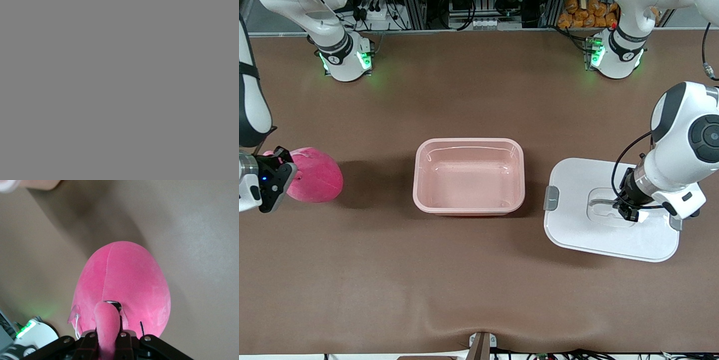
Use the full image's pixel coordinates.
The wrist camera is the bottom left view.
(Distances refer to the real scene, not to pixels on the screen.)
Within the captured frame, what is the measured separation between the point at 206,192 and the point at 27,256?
0.57 m

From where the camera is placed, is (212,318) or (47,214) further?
(47,214)

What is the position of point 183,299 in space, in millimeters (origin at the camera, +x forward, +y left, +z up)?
(387, -171, -77)

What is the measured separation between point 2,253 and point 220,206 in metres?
0.71

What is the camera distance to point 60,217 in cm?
42.6

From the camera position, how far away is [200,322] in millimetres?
393

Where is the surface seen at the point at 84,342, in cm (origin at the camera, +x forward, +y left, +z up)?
(10.7, 2.7, -5.3)

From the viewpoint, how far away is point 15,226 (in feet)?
1.61

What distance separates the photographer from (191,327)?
0.41 m

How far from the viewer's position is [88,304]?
17.5cm

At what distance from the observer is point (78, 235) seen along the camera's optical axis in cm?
42.6

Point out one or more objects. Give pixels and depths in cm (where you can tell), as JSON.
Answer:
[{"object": "box", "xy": [37, 184]}, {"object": "toy", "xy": [123, 281], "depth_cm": 18.1}]

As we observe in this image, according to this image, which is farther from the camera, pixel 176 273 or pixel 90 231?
pixel 90 231

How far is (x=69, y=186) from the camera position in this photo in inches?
15.29

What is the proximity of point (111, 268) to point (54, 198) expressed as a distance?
351 millimetres

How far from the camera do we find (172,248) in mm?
357

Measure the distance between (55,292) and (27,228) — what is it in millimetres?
234

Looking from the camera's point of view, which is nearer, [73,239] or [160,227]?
[160,227]
